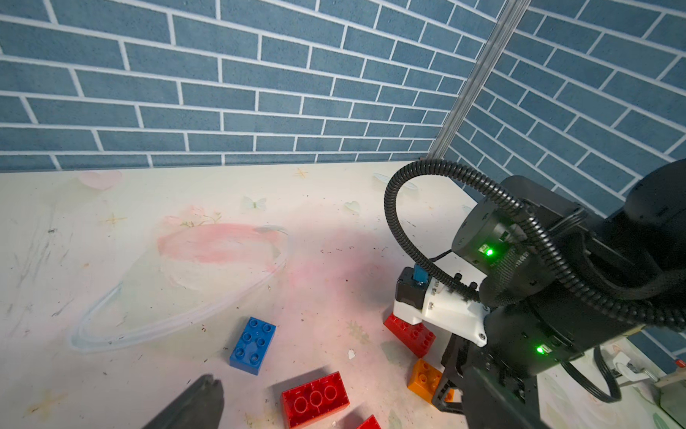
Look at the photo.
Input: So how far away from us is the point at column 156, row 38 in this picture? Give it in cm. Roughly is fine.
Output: Its depth is about 37 cm.
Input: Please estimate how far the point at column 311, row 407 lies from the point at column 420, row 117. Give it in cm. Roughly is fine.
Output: The distance is about 68 cm.
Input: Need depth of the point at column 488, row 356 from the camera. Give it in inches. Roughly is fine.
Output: Somewhere near 8 in.
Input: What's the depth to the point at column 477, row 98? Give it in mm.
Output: Somewhere near 718 mm.
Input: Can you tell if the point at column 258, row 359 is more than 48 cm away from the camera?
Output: no
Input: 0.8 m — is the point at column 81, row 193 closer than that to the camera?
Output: yes
